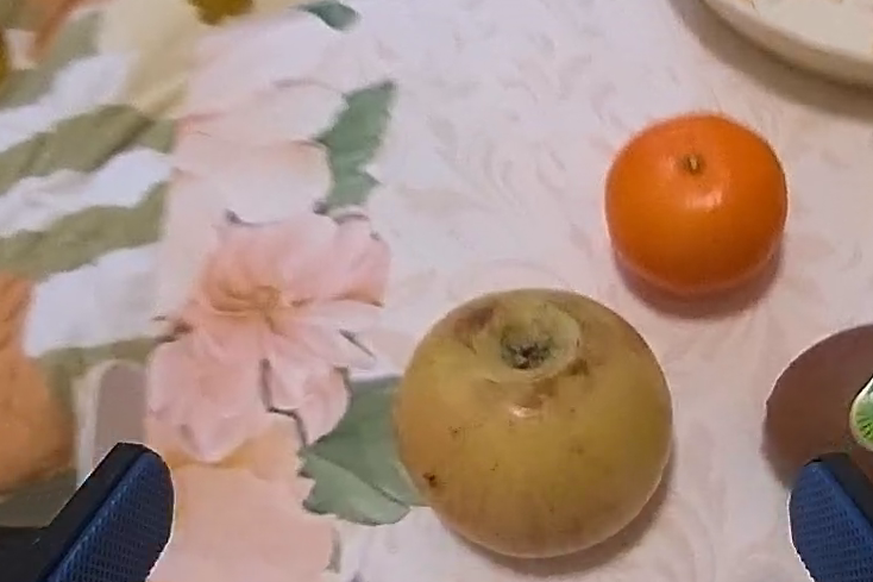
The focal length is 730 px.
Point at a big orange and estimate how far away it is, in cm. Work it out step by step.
Pixel: (698, 188)
Opposite edges: (605, 205), (786, 205)
Size in the image = 786 - 605 = 181 px
Actual size ≈ 5.6 cm
Distance from the camera = focal length * actual size / size in the image = 730 * 5.6 / 181 = 22.6 cm
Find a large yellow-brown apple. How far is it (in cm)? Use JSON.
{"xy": [533, 398], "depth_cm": 16.3}
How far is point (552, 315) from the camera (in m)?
0.179
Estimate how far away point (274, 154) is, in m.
0.303
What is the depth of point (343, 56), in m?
0.332
